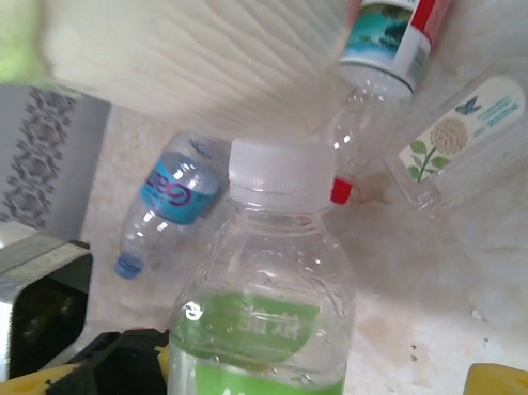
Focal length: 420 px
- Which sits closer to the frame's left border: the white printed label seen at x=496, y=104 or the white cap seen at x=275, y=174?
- The white cap
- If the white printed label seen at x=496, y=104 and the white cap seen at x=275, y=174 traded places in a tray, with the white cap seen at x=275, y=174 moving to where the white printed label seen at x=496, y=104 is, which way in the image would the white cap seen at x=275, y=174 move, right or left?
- Right
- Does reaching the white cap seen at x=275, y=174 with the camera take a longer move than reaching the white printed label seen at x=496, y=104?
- No
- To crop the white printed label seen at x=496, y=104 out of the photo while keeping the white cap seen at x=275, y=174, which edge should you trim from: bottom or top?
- Top
